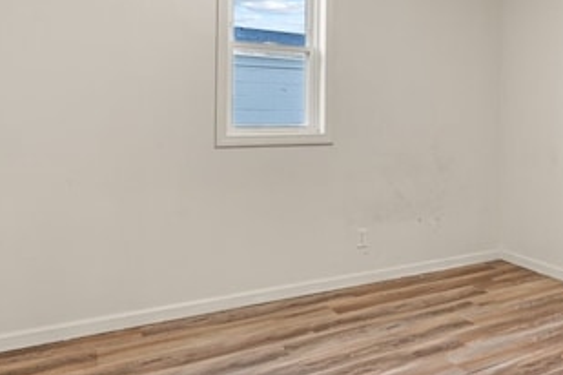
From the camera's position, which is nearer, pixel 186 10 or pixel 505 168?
pixel 186 10

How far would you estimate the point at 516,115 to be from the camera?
4.08 meters

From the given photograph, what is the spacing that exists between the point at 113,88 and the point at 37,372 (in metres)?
1.46

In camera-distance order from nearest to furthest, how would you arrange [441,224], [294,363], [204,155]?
[294,363] < [204,155] < [441,224]

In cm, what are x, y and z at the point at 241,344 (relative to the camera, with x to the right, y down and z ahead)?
(-18, 82, 304)

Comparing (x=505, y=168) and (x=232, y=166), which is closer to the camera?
(x=232, y=166)

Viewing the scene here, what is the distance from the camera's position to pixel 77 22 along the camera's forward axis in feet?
10.1

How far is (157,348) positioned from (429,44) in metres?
2.74

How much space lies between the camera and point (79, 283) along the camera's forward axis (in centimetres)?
327

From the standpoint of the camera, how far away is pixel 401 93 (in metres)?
3.87

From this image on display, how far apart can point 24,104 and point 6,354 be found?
1.28 metres

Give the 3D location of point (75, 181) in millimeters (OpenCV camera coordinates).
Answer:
(-1089, -60, 3199)

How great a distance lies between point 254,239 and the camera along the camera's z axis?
3594 millimetres

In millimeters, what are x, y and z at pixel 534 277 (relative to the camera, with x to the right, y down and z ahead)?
(1931, 694, 3857)

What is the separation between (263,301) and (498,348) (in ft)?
5.03

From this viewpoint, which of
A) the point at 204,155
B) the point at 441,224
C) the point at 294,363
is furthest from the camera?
the point at 441,224

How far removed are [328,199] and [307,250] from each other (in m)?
0.37

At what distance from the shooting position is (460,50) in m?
4.02

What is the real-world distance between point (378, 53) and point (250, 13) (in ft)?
3.16

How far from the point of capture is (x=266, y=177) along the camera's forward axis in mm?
3576

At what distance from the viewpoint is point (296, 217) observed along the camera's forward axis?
12.1ft

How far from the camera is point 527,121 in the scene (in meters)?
3.98
